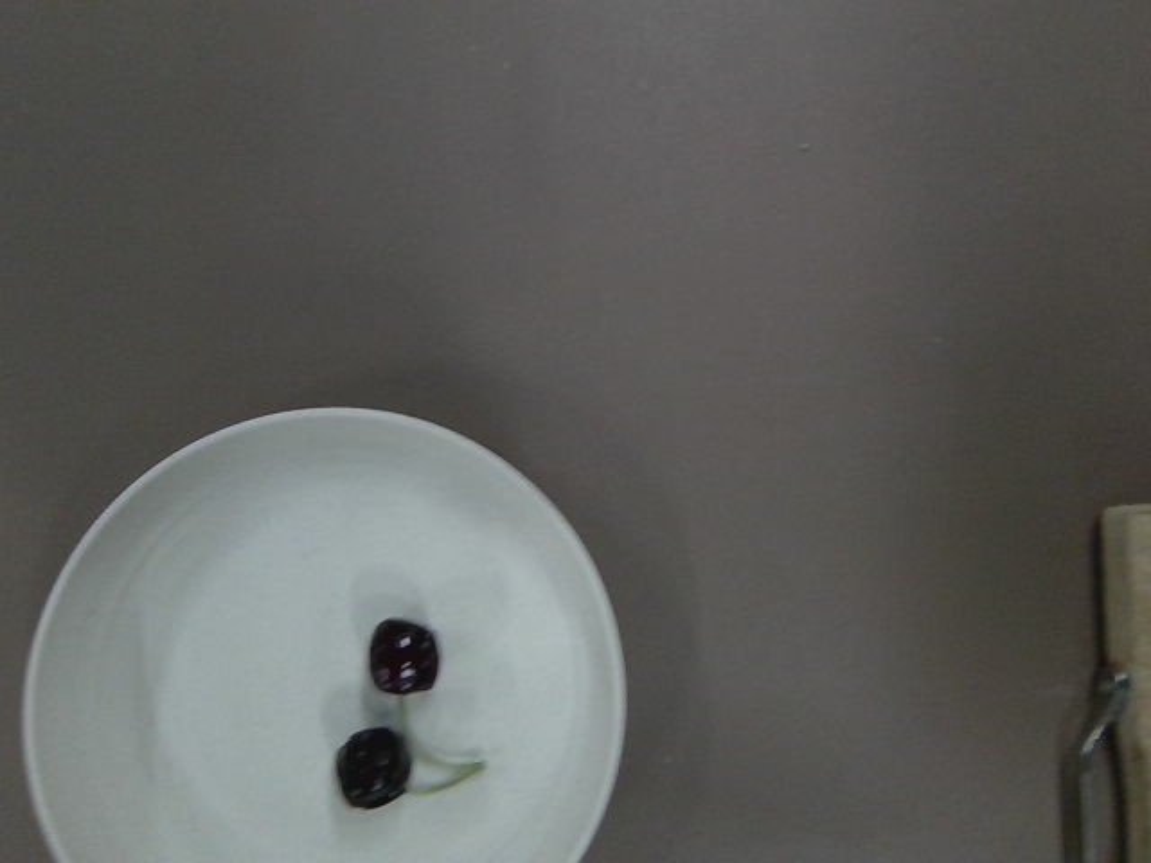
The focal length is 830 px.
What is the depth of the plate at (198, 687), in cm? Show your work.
Actual size: about 18.8 cm
Edges: (36, 635), (617, 635)
Apparent size = 617 - 36 = 581 px
Distance = focal length * actual size / apparent size = 830 * 18.8 / 581 = 26.9 cm
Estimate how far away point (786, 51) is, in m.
0.327
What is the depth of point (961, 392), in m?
0.326
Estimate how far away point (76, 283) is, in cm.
30.1
